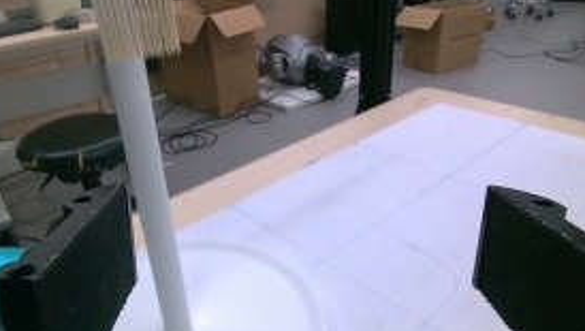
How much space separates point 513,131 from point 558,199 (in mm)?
173

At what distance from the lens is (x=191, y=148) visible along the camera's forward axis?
6.990 feet

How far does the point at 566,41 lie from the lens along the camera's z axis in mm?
3471

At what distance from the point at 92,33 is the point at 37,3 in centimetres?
23.7

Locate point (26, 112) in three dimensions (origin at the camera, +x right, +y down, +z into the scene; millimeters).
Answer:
(-1037, -209, 1744)

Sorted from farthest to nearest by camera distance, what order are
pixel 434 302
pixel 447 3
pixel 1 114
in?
pixel 447 3 > pixel 1 114 > pixel 434 302

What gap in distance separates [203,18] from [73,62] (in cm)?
65.0

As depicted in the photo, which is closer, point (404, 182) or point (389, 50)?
point (404, 182)

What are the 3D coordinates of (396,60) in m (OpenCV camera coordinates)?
(0.682, -0.693, 3.178)

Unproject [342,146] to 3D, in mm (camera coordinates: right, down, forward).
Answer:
(65, -25, 622)

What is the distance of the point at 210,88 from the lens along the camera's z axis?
2385mm

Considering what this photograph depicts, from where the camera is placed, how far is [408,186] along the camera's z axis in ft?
1.649

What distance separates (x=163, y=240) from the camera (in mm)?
273

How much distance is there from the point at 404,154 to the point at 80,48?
1807mm

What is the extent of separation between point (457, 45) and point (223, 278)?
292.8cm

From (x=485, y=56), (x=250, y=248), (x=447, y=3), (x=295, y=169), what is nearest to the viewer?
(x=250, y=248)

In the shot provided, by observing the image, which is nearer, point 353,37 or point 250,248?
point 250,248

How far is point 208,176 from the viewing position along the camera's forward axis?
6.207 ft

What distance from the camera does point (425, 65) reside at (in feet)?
9.730

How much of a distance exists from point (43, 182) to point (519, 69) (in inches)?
108.03

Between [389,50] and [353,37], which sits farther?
[353,37]

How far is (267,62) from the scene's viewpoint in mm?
2698

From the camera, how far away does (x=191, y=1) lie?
8.481 feet
